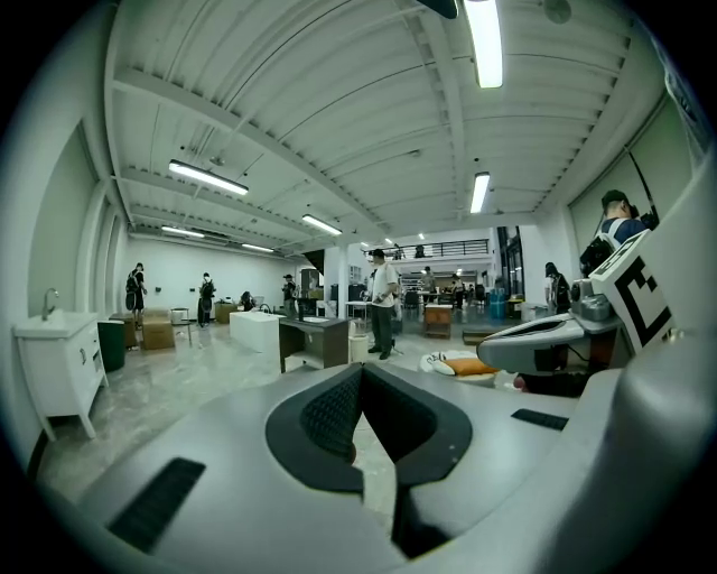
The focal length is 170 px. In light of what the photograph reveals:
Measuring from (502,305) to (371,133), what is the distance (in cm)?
553.2

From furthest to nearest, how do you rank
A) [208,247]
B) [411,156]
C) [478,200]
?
[208,247], [478,200], [411,156]

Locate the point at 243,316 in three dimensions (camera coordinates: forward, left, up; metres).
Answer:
(3.097, 2.437, -0.711)

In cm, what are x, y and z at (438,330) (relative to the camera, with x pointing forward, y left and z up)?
(387.9, -193.1, -117.2)

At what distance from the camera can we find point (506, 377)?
154.1 centimetres

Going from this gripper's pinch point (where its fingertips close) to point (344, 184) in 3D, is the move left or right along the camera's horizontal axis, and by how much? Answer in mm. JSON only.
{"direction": "left", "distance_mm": 280}

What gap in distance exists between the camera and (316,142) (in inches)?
67.97

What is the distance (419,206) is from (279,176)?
2809 mm

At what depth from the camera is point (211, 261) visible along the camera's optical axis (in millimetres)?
4445

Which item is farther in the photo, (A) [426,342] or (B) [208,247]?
(B) [208,247]

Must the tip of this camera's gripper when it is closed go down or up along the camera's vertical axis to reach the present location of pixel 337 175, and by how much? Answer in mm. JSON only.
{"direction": "up", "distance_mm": 1761}

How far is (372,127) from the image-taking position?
59.71 inches

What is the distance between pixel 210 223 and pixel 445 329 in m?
6.719

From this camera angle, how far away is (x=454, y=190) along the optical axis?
8.654 feet

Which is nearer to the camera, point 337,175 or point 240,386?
point 240,386

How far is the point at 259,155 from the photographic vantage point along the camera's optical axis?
1788mm

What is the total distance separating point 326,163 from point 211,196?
2350 millimetres

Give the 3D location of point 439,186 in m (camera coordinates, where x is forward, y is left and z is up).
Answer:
(2.607, -1.407, 1.706)

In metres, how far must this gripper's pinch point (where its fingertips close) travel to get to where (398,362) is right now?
2.786

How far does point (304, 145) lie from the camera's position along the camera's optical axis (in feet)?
5.731

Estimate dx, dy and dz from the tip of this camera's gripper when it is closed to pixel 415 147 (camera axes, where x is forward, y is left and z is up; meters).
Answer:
(1.675, -0.698, 1.803)

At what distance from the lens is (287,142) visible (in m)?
1.667

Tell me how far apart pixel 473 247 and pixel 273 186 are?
6535 millimetres

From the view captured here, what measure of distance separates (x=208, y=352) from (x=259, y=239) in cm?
366.6

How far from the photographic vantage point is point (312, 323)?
1906 millimetres

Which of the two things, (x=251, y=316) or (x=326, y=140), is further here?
(x=251, y=316)

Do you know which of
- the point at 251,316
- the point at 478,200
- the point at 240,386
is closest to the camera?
the point at 240,386
